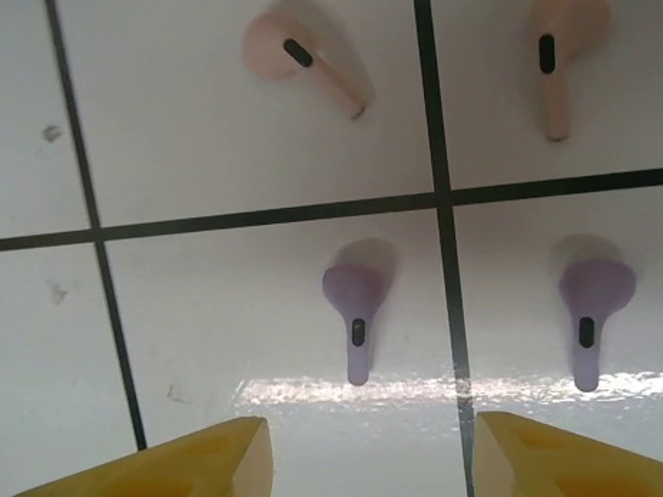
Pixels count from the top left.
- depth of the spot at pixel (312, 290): 152 millimetres
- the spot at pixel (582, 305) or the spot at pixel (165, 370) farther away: the spot at pixel (165, 370)
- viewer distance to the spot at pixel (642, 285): 130 millimetres
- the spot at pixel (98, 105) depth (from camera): 157 millimetres
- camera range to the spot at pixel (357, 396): 156 millimetres
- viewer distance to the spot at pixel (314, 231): 149 millimetres
